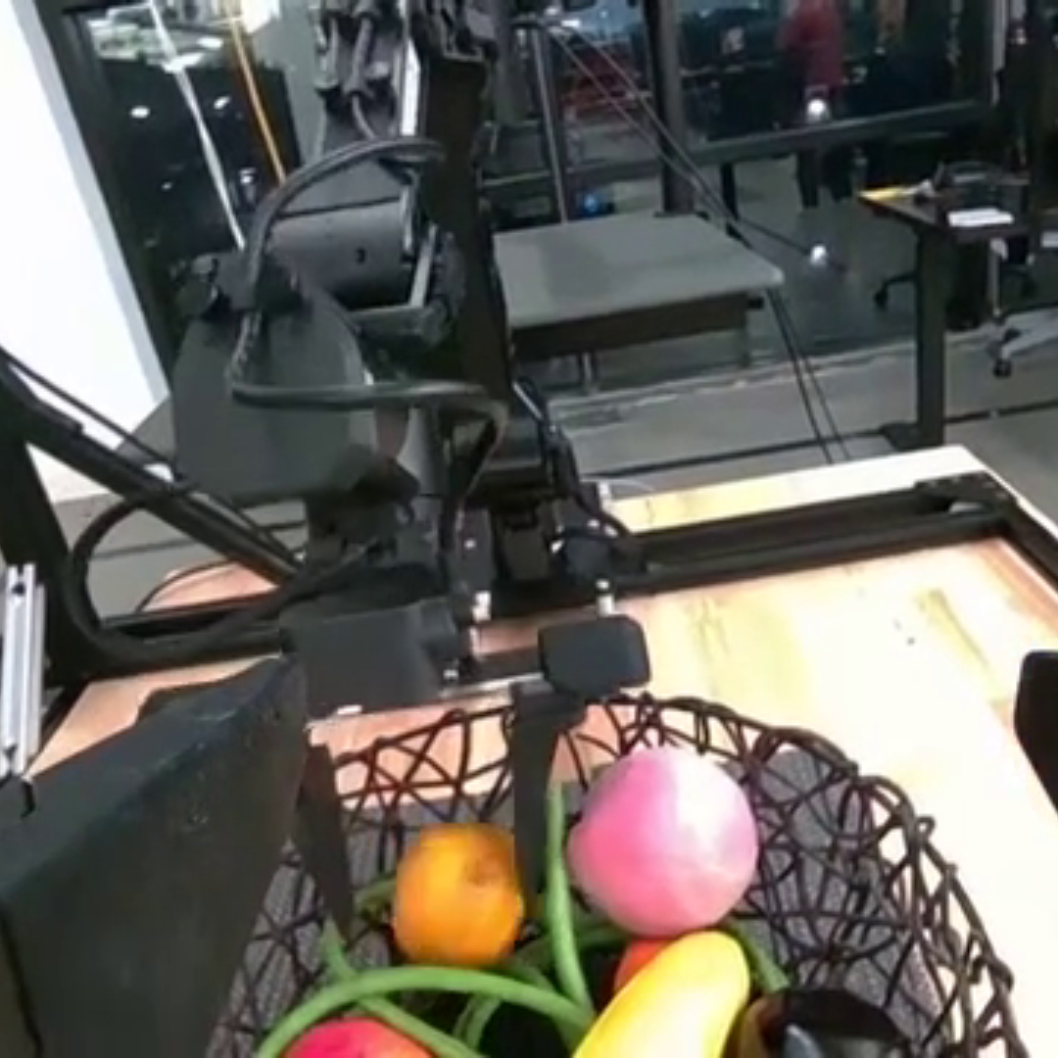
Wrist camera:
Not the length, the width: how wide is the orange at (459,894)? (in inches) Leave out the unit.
1.9
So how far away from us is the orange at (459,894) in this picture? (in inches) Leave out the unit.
14.4
